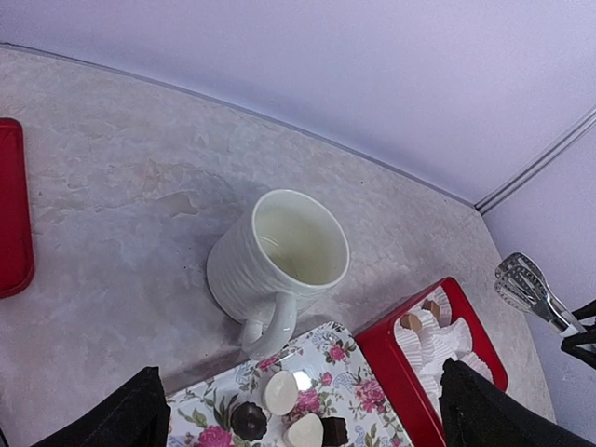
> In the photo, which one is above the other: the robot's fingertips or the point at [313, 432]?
the robot's fingertips
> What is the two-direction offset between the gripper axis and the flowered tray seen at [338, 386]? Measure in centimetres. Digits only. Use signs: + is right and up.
3.7, -17.6
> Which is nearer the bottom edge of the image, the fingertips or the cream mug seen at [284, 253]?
the fingertips
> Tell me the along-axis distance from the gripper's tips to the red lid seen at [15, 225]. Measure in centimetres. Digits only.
11.4
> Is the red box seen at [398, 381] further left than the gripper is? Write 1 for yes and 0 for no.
0
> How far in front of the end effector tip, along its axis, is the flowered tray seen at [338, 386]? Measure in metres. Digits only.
0.126
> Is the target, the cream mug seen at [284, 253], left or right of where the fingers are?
left
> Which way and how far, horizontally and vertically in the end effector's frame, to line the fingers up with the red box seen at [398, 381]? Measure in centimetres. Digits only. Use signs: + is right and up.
9.3, -16.9
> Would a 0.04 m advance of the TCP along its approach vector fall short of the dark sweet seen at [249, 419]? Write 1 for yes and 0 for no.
1
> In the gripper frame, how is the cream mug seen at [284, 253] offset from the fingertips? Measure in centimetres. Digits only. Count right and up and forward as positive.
-1.4, -7.5, 20.5
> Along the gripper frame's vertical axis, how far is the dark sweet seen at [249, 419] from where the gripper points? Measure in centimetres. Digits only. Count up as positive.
-13.1
